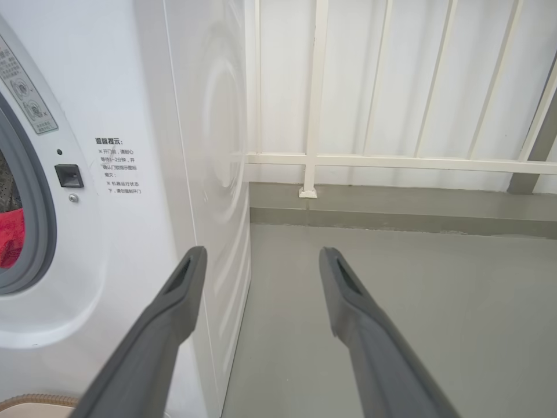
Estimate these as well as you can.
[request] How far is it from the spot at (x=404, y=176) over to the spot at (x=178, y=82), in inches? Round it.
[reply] approx. 50 in
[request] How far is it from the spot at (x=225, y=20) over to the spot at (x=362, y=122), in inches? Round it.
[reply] approx. 36 in
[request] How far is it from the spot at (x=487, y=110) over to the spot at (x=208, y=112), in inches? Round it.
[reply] approx. 43 in
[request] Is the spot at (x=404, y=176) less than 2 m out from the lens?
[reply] yes
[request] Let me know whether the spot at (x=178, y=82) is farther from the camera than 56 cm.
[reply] no
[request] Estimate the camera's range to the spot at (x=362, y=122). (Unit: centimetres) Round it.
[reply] approx. 123 cm
